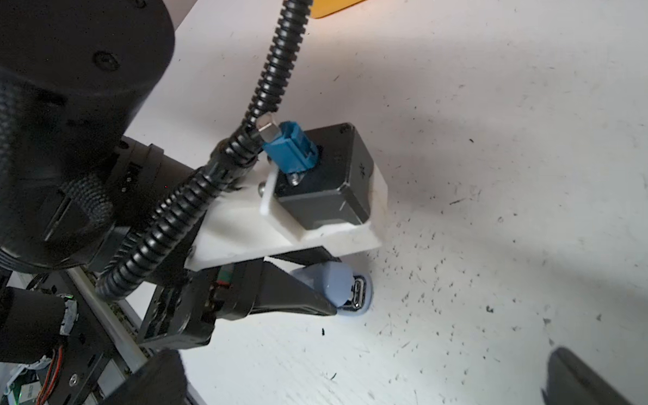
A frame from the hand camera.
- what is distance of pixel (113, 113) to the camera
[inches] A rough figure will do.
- 5 inches from the camera.
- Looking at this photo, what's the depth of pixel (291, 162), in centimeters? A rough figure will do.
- Depth: 13 centimeters.
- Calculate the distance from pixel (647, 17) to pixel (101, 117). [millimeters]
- It's about 321 millimeters.
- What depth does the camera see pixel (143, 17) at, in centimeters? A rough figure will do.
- It's roughly 12 centimeters from the lens.
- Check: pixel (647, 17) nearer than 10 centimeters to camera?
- No
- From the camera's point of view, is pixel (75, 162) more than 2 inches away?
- Yes
